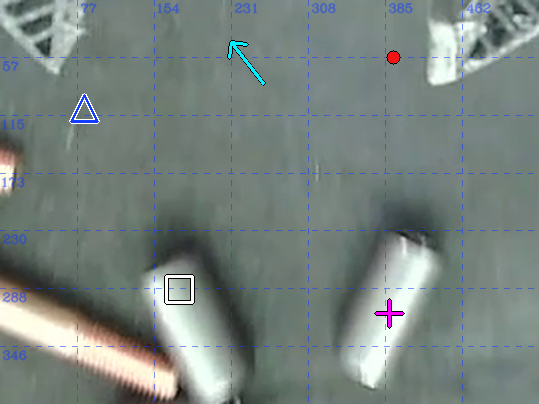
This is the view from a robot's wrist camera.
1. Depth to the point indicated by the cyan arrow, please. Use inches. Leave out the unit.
8.5
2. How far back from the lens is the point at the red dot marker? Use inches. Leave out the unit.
8.4
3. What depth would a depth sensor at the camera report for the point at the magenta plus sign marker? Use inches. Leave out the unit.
8.2
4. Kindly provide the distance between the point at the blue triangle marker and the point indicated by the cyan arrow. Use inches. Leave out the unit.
1.5
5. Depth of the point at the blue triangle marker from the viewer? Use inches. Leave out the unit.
8.7
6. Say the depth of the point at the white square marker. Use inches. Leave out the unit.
8.3
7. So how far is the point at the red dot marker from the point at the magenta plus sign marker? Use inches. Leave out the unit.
2.4
